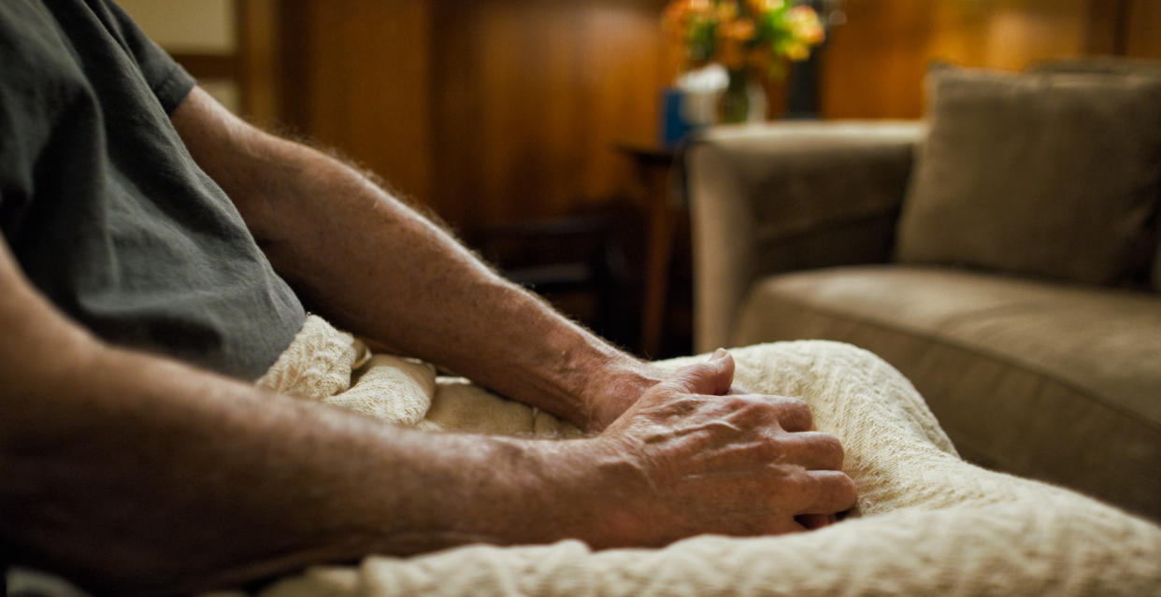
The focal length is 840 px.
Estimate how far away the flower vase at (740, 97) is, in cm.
254.5
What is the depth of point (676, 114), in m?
2.662
